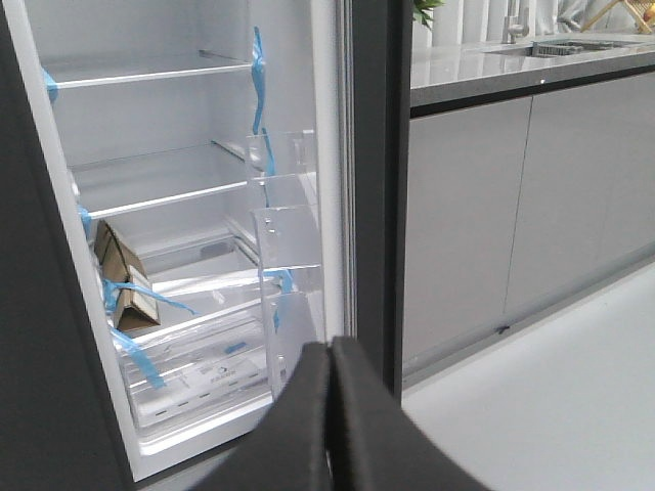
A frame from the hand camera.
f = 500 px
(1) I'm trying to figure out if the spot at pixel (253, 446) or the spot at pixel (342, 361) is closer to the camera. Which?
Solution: spot at pixel (253, 446)
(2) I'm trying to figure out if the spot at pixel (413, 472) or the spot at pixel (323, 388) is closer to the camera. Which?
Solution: spot at pixel (413, 472)
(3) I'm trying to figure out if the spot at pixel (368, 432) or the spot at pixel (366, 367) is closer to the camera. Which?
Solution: spot at pixel (368, 432)
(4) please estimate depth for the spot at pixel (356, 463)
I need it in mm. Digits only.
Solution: 68
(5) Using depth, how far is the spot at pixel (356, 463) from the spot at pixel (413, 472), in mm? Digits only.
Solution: 8
